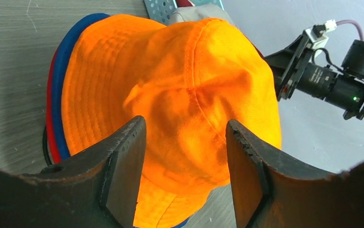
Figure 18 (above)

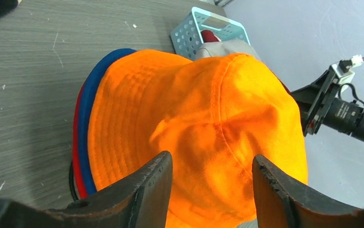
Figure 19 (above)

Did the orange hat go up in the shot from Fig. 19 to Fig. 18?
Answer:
yes
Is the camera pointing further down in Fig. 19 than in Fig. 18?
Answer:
no
